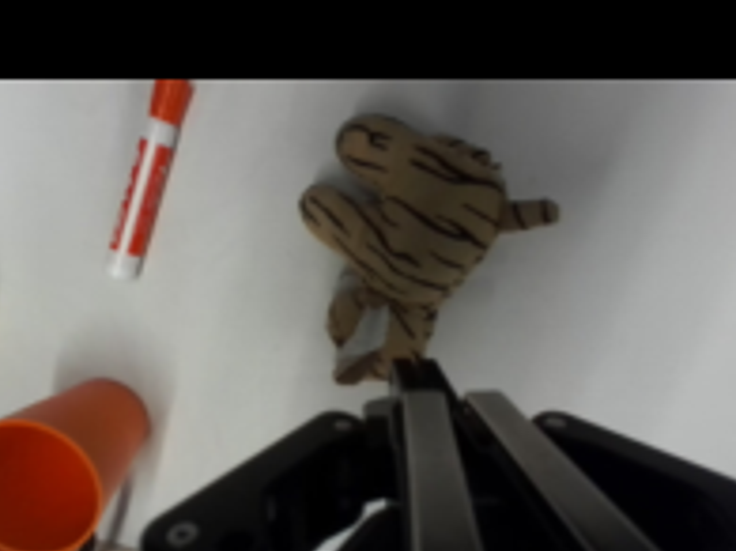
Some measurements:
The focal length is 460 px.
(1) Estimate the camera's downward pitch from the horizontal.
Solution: 82 degrees
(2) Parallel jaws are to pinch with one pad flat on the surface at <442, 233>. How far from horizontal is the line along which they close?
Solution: 82 degrees
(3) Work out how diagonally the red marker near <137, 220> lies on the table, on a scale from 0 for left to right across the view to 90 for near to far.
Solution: 68 degrees
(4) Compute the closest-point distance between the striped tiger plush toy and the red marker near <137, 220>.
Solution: 3.2 in
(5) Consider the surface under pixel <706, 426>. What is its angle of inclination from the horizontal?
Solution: 0 degrees
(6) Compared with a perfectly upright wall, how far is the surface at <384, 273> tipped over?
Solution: 58 degrees
